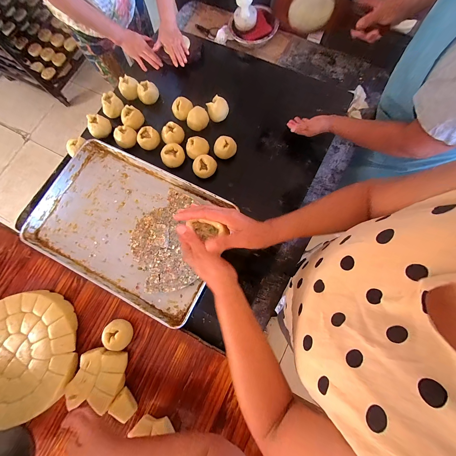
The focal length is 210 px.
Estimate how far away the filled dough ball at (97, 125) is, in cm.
76.3
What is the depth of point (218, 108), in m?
0.721
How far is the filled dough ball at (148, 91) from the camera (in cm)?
80.5
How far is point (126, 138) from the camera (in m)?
0.730
